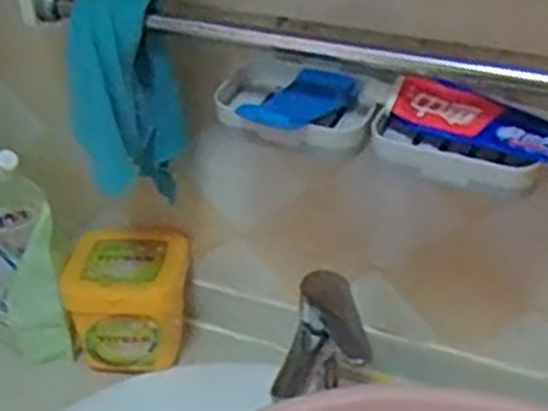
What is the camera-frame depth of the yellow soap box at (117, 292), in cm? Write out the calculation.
Edge pixels: (124, 228), (124, 373)
True span parallel to the image plane ≈ 15.3 cm
Apparent span = 373 - 228 = 145 px
Focal length ≈ 880 px
Depth = focal length × true span / apparent span = 880 × 15.3 / 145 = 92.9 cm
